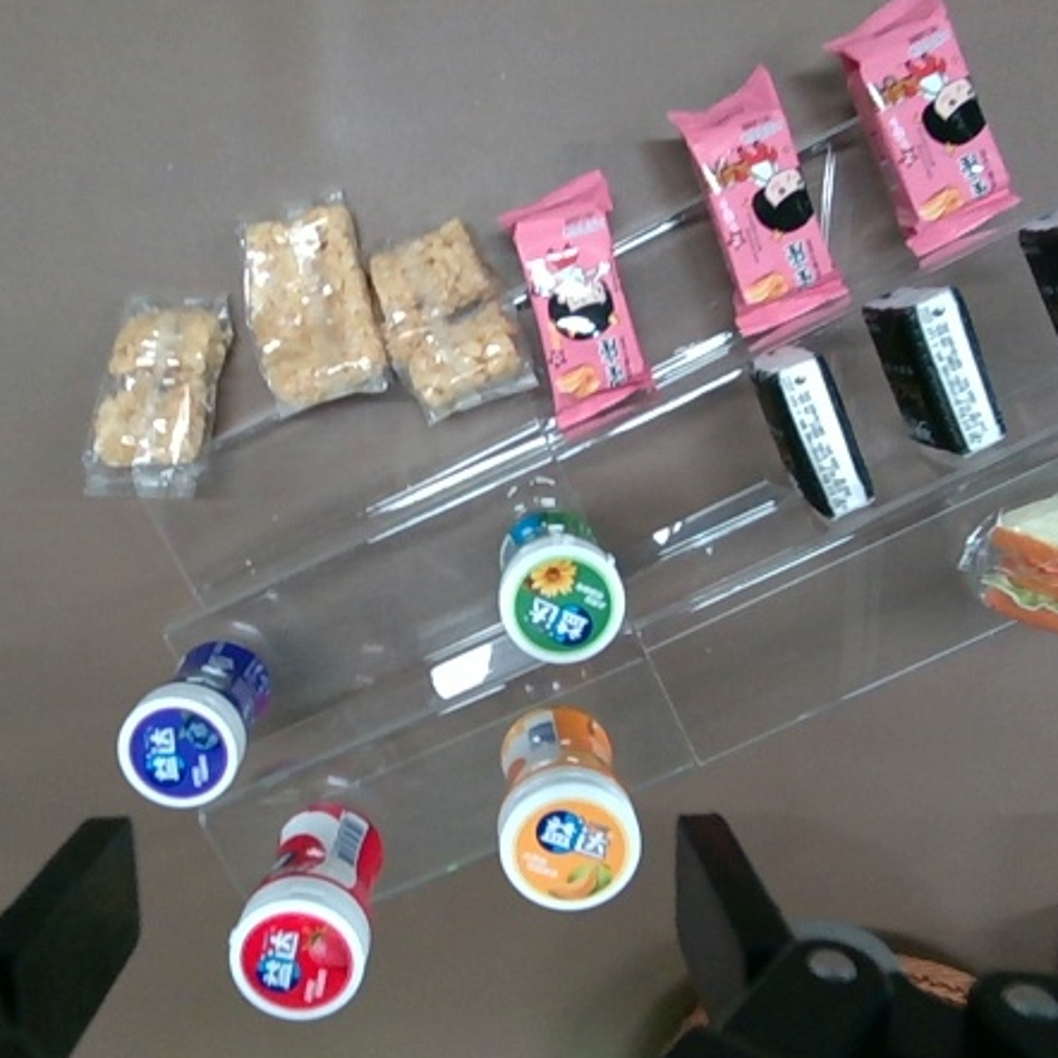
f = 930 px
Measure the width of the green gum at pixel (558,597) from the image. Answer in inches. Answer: 2.1 inches
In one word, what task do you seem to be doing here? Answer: Stocking
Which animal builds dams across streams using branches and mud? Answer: The beaver
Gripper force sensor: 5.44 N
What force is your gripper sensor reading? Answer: 5.44 N
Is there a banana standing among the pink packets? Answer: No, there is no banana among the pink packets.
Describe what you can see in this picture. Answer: A clear stepped stand holds pink snack packets, dark packages with white labels, clear-wrapped golden snacks and colourful round-lidded bottles, with a wrapped sandwich at the right and dark gripper fingers at the bottom.
